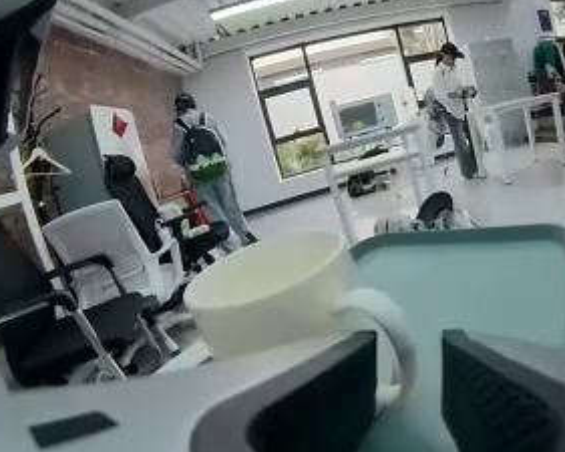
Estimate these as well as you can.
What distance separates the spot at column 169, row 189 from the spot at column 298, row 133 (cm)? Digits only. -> 217.9
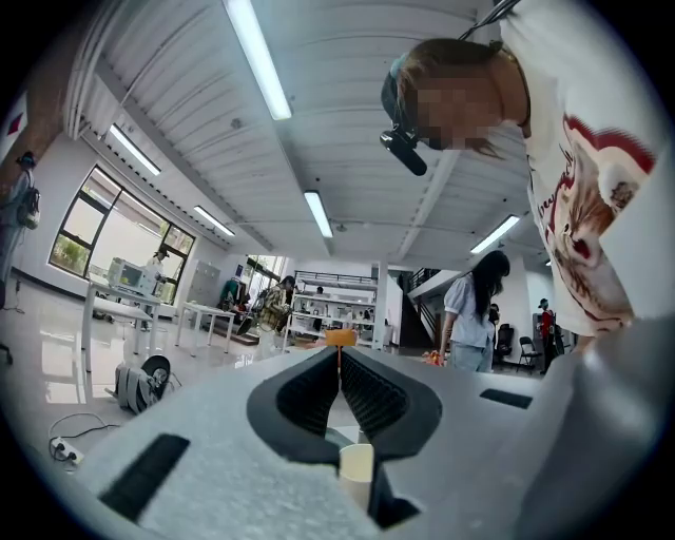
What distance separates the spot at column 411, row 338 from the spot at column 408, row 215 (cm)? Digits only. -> 490.6
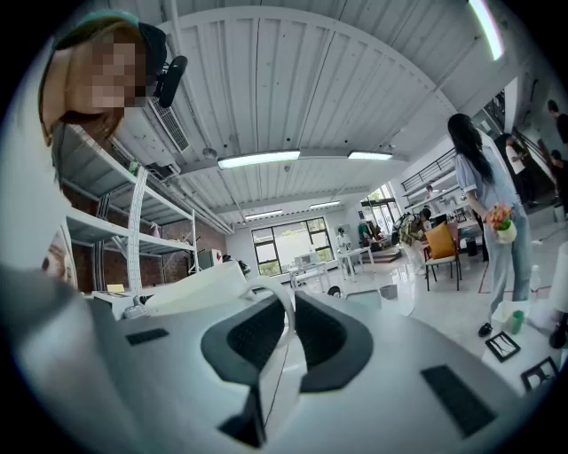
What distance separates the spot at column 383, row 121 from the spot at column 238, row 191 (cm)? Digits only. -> 353.6
